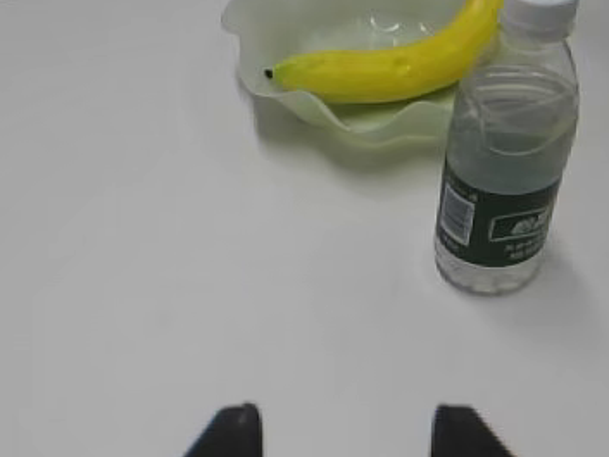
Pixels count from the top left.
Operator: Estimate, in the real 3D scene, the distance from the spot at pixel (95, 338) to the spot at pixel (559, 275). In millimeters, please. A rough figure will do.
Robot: About 252 mm
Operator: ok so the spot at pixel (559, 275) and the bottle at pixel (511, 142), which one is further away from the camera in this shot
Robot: The spot at pixel (559, 275)
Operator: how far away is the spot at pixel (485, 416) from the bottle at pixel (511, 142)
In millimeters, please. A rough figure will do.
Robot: About 131 mm
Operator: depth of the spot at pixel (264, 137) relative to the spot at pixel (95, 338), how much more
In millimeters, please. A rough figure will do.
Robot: About 112 mm
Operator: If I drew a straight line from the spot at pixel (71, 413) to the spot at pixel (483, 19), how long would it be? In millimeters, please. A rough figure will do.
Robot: About 355 mm
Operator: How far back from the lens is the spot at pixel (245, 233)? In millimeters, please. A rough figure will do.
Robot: About 494 mm
